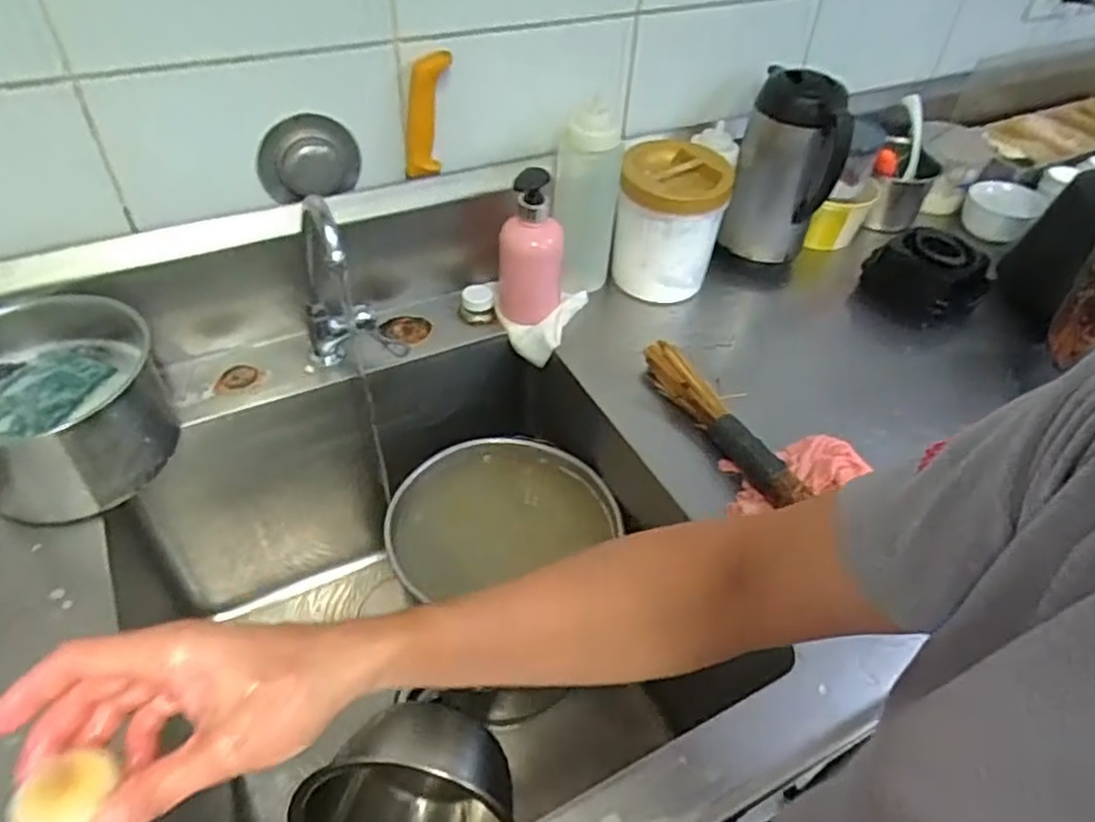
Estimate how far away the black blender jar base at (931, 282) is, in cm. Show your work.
Edge pixels: (858, 280), (990, 281)
True span ≈ 18.6 cm
Span in the image = √((990 - 858)² + (281 - 280)²) = 132 px
Focal length ≈ 700 px
Depth = focal length · true span / span in the image = 700 · 18.6 / 132 = 98.6 cm
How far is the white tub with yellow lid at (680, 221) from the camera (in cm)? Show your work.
Edge pixels: (670, 139), (670, 304)
True span ≈ 21.9 cm
Span in the image = 304 - 139 = 165 px
Depth = focal length · true span / span in the image = 700 · 21.9 / 165 = 92.9 cm
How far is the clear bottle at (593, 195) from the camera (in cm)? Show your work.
Edge pixels: (597, 98), (572, 293)
True span ≈ 25.1 cm
Span in the image = √((597 - 572)² + (293 - 98)²) = 197 px
Depth = focal length · true span / span in the image = 700 · 25.1 / 197 = 89.2 cm
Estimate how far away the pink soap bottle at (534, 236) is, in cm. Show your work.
Edge pixels: (532, 167), (529, 326)
True span ≈ 19.3 cm
Span in the image = √((532 - 529)² + (326 - 167)²) = 159 px
Depth = focal length · true span / span in the image = 700 · 19.3 / 159 = 85.0 cm
